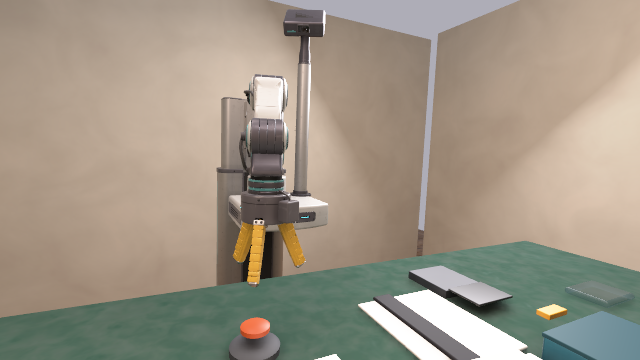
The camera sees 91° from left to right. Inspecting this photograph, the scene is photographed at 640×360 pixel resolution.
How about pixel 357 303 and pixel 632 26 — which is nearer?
pixel 357 303

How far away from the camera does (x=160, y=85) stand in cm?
211.7

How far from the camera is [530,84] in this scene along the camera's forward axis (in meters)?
2.158

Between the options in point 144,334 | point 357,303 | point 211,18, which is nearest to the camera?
point 144,334

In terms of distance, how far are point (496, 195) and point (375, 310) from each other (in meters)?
2.078

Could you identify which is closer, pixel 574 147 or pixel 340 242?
pixel 574 147

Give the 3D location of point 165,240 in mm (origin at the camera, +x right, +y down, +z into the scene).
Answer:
(-1094, 428, 2231)

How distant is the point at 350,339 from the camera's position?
61.1cm

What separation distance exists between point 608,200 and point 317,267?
2040mm

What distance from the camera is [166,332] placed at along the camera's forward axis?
611 mm

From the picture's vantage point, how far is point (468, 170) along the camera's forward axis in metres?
2.612

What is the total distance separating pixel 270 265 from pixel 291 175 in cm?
132.8

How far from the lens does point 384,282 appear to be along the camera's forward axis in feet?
2.896

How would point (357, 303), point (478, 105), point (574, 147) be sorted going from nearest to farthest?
1. point (357, 303)
2. point (574, 147)
3. point (478, 105)

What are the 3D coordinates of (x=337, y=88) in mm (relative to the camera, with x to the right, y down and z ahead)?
(149, -779, 2683)

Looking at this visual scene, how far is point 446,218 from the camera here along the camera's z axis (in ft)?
9.267

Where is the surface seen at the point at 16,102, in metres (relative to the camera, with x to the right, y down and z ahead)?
(-1.749, -0.447, 1.816)

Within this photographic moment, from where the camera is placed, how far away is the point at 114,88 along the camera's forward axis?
6.592 ft

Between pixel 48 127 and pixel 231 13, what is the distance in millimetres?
1377

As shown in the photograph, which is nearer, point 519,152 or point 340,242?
point 519,152

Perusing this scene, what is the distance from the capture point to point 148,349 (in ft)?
1.835

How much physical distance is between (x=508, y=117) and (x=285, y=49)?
5.724 feet

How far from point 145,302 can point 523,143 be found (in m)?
2.410
